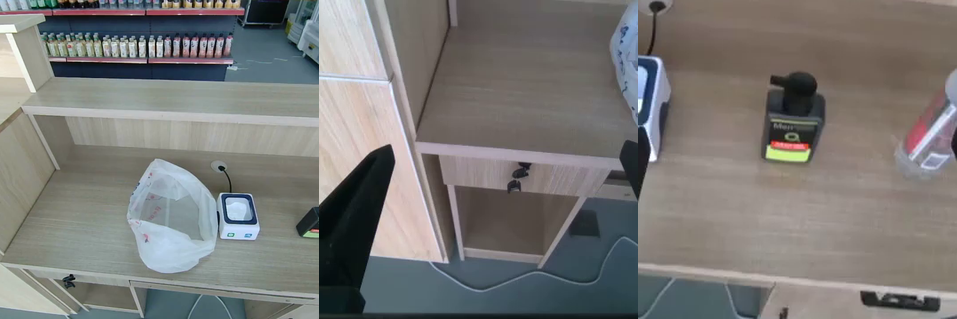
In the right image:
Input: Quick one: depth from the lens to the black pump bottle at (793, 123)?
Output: around 15.6 inches
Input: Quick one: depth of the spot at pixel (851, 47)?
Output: around 23.6 inches
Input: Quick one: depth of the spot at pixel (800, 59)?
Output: around 22.5 inches
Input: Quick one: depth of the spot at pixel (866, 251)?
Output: around 17.7 inches
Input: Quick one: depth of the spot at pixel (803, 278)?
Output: around 16.6 inches
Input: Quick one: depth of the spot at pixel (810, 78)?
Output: around 14.6 inches
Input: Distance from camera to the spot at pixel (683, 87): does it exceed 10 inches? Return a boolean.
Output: true
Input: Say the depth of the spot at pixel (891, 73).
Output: around 23.1 inches
